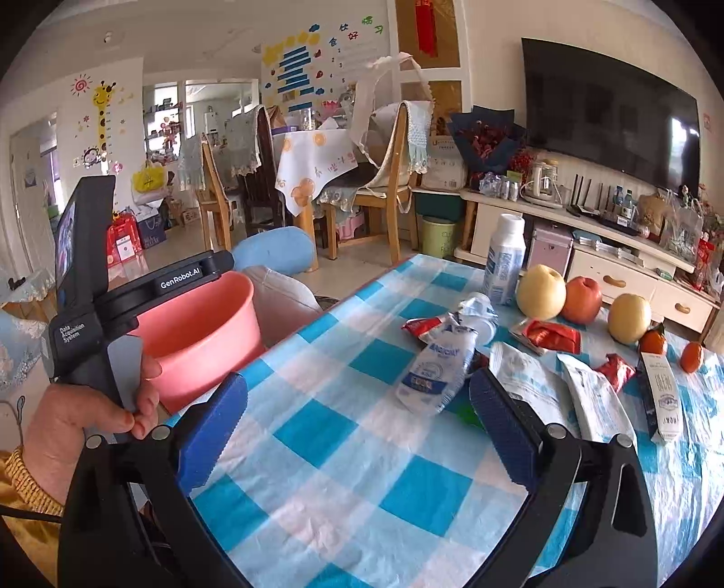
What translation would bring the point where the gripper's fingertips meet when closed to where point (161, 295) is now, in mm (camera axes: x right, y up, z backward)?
(-114, 37, -1)

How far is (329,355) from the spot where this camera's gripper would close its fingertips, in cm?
18.8

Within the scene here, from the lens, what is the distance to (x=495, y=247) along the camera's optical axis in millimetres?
359

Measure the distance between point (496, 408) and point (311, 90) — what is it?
2533 millimetres

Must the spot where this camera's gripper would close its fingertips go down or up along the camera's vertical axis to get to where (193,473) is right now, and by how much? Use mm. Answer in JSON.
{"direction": "down", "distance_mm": 18}

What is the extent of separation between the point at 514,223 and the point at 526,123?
1351 millimetres

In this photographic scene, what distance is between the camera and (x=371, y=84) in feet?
3.173

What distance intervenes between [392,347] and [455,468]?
0.165 metres

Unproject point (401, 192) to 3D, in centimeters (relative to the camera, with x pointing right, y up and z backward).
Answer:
(24.5, 58.1, -148.1)

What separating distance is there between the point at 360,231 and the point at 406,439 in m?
1.893

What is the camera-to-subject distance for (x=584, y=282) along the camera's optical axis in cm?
32.3

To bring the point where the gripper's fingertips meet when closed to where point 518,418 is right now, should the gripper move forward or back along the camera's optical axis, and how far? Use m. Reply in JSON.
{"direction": "back", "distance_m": 0.057}

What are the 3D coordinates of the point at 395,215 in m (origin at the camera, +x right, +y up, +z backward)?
(0.193, 0.409, -1.383)

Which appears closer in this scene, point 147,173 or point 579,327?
point 579,327

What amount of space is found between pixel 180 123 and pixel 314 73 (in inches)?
104.83

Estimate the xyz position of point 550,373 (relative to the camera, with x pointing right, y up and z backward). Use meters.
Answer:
(0.186, -0.076, -0.214)

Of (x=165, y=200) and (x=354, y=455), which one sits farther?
(x=165, y=200)

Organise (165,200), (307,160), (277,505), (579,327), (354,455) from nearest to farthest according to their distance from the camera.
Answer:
1. (277,505)
2. (354,455)
3. (579,327)
4. (307,160)
5. (165,200)

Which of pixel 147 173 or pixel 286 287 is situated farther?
pixel 147 173

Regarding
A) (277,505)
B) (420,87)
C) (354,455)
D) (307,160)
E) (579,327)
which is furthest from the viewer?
(420,87)

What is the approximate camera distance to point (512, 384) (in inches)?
7.79

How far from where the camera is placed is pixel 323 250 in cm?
181.4

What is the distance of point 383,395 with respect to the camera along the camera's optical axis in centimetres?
25.9

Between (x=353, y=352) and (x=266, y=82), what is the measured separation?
9.563 feet

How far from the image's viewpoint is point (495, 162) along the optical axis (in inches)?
47.69

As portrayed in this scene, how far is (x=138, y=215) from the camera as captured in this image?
7.183 feet

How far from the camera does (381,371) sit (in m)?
0.289
